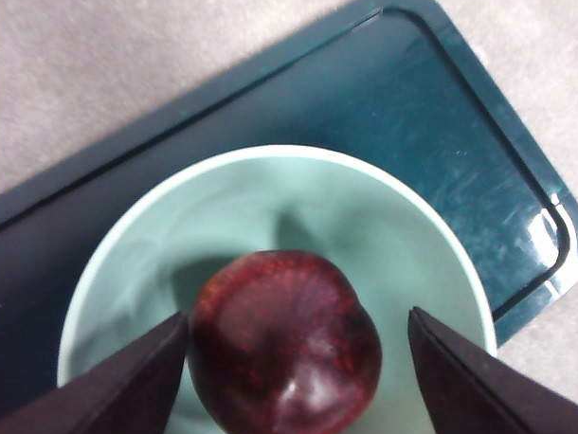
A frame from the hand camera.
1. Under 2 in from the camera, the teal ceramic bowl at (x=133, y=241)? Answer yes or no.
No
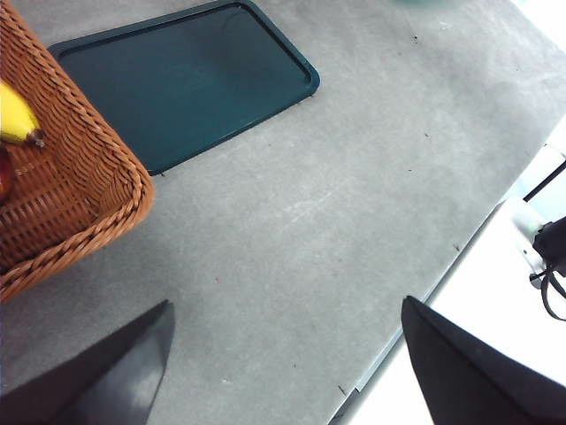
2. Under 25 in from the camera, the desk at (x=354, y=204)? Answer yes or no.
Yes
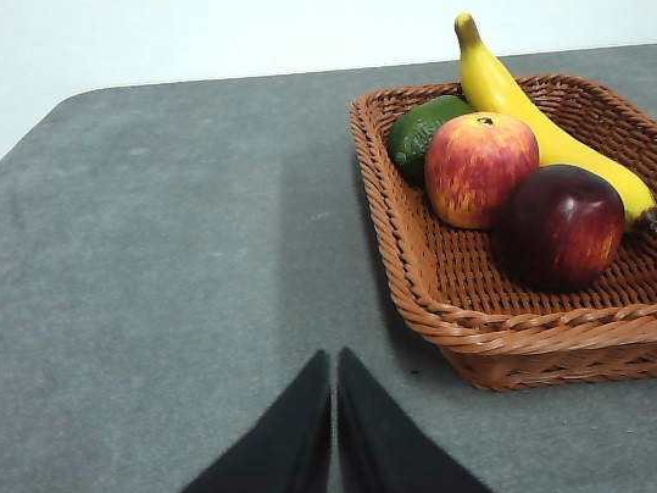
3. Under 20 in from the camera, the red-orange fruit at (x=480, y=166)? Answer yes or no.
Yes
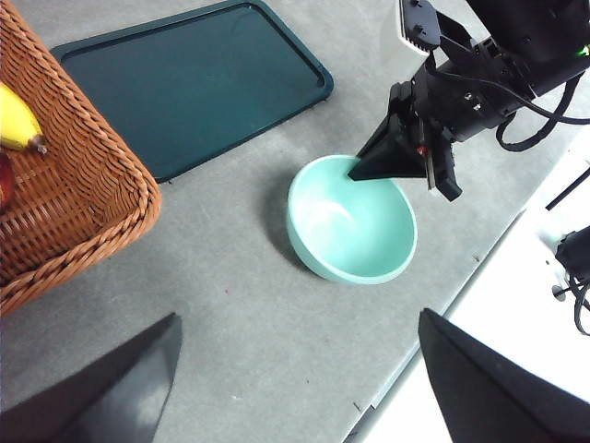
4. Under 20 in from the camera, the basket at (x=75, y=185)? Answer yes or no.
Yes
